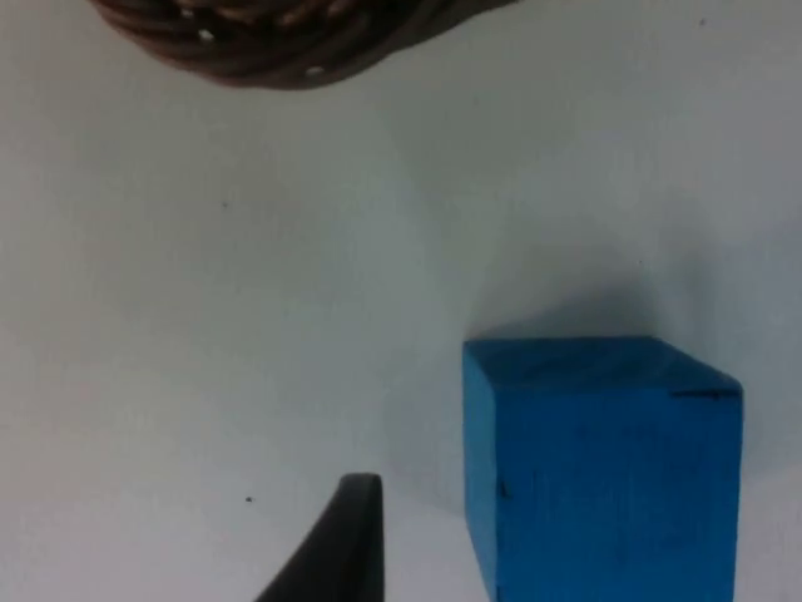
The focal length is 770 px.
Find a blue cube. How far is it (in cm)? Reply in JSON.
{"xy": [603, 467], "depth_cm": 15.1}
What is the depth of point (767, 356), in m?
0.199
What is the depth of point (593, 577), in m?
0.154
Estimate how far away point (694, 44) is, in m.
0.188
